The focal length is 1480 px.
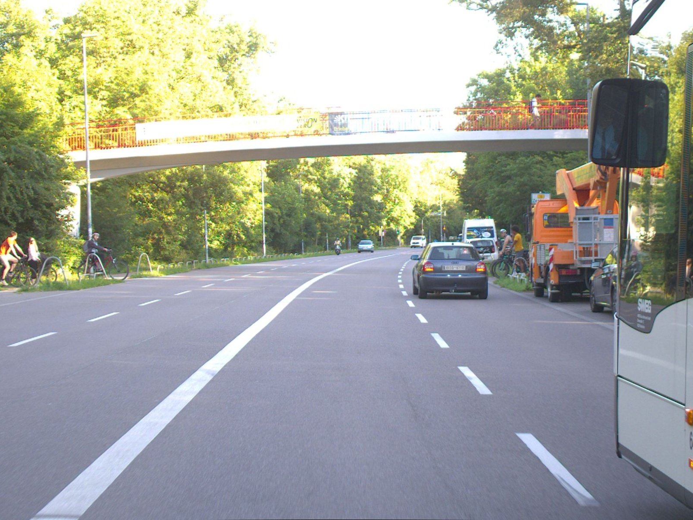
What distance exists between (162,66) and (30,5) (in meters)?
9.57

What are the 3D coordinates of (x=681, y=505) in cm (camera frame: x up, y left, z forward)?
(-129, -177, 787)

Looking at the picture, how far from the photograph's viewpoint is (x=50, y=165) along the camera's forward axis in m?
56.9

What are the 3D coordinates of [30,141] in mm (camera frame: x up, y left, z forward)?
(4538, 12191, 57068)

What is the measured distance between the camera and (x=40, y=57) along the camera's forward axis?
7263cm

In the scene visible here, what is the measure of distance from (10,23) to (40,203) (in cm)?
2494

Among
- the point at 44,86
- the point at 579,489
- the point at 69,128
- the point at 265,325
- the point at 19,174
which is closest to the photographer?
the point at 579,489

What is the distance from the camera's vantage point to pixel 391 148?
6558 centimetres

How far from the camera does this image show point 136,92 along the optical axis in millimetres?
73854

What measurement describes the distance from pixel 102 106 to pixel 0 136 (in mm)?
14425

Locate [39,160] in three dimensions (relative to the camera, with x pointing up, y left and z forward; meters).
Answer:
(3.79, 11.80, 56.97)

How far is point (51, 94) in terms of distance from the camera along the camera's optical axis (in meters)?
59.1

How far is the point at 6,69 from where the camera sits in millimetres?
70767

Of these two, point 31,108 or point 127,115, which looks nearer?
point 31,108

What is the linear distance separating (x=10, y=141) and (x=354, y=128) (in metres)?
15.3

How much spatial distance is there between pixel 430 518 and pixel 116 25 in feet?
232

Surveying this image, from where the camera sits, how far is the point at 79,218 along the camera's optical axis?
58244 mm

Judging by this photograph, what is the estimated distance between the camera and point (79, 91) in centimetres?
7352

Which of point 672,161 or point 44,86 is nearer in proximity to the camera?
point 672,161

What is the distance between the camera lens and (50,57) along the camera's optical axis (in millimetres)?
75672

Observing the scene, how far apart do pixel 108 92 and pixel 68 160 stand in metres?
17.3

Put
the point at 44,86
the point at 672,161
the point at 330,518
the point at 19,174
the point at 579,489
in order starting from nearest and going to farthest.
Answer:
the point at 672,161
the point at 330,518
the point at 579,489
the point at 19,174
the point at 44,86

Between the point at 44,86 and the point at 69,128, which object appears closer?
the point at 69,128
